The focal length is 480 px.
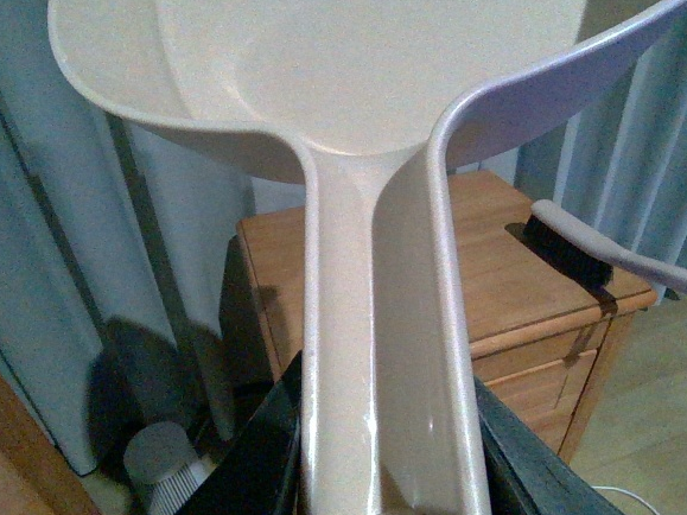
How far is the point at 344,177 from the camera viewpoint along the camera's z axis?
0.115 m

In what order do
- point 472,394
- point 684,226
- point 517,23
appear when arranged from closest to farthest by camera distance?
point 472,394 → point 517,23 → point 684,226

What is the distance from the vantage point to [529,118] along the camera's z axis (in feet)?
0.359

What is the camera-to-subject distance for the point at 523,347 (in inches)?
23.12

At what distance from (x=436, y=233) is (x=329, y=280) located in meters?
0.023

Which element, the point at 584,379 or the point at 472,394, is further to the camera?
the point at 584,379

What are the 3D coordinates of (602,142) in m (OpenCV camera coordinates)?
(0.495, -0.219, 0.916)

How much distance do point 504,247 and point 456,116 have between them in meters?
0.646

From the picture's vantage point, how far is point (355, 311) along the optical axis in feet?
0.323

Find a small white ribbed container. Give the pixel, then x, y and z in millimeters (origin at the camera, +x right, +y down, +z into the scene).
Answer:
[167,485], at (-303, 395, 798)

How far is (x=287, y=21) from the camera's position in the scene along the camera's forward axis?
0.204 m

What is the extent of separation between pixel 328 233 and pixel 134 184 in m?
0.719

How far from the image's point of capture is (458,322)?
80 millimetres

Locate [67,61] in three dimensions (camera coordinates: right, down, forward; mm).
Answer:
(-87, -62, 147)

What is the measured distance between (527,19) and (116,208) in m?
0.675

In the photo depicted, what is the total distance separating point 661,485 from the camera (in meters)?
0.880

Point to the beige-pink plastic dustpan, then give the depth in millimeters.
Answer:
(368, 58), 192 millimeters

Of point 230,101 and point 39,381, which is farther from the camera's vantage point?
point 39,381

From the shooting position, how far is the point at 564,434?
2.506 feet
